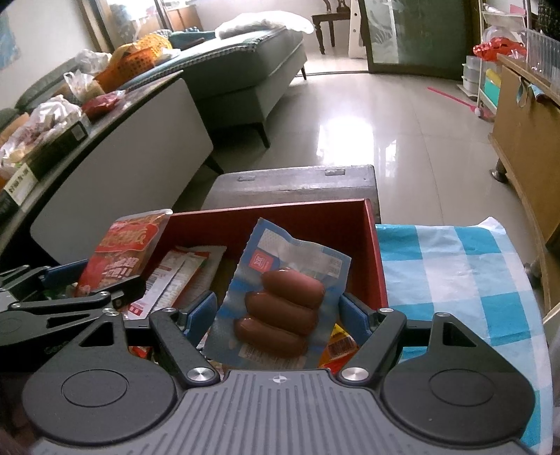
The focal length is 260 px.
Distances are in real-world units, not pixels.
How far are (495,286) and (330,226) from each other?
19.0 centimetres

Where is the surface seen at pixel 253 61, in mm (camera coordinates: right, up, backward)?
(-78, 527, -647)

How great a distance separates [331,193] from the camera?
357 millimetres

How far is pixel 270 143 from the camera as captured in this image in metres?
0.954

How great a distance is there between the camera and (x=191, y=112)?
0.670 metres

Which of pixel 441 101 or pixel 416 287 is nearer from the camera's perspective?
pixel 416 287

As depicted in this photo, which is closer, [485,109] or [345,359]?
[345,359]

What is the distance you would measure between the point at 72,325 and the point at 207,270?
0.183 m

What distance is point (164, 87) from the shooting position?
21.61 inches

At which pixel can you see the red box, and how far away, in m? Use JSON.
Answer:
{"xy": [371, 245], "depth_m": 0.198}

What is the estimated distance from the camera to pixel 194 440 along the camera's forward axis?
0.115ft

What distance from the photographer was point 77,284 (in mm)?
173

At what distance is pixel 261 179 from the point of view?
0.412m

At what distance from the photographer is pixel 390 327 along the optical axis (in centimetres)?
7.9

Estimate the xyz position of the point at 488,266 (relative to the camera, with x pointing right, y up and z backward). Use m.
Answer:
(0.224, -0.031, -0.214)

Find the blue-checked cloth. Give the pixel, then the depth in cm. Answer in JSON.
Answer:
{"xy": [455, 273], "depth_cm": 22.1}

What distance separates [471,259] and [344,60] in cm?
200.3

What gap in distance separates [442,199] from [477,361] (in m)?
0.682

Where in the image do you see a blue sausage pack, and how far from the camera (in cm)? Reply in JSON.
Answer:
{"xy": [284, 301], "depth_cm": 12.8}

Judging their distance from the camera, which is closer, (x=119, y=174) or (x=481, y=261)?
(x=481, y=261)
